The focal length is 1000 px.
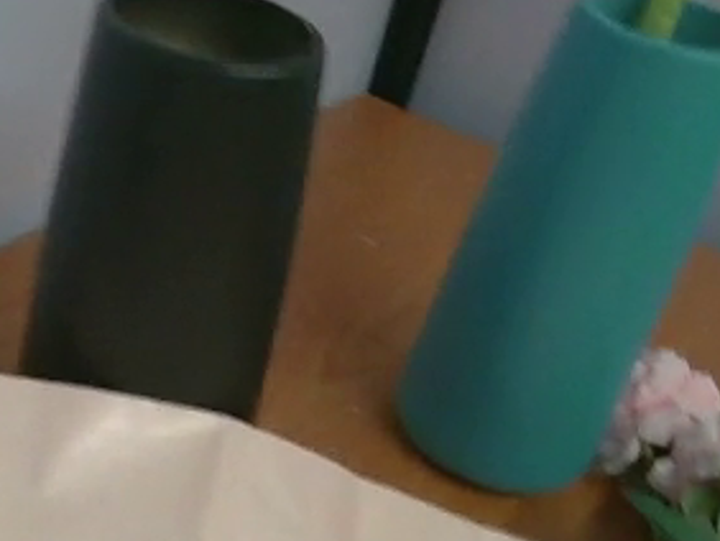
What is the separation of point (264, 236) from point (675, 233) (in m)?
0.185

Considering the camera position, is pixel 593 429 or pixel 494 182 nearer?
pixel 494 182

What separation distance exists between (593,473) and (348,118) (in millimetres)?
394

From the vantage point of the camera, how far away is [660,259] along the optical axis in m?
0.424

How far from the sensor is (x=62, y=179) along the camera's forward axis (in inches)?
12.31

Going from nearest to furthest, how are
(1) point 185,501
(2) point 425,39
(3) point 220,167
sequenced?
1. (3) point 220,167
2. (1) point 185,501
3. (2) point 425,39

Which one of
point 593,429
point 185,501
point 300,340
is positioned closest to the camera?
point 185,501

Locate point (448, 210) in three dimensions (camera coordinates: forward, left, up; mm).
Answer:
(720, -58, 41)

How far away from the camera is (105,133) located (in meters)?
0.290

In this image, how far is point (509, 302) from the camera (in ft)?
1.429

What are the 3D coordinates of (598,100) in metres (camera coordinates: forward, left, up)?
(0.394, -0.085, 0.061)

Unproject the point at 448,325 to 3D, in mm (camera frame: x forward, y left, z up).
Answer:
(464, -38, -25)

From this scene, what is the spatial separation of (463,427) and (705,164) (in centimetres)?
14.9

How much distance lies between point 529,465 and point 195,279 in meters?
0.223

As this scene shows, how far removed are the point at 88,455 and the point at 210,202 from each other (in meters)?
0.089

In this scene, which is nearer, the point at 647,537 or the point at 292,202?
the point at 292,202

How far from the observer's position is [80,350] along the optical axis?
1.048 feet

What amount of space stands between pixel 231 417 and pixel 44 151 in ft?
0.915

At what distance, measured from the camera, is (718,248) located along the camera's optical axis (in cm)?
81.5

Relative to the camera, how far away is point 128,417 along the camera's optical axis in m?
0.315

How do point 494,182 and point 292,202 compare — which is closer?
point 292,202

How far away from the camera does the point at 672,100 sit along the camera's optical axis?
0.386 meters

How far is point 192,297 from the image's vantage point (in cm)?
30.9
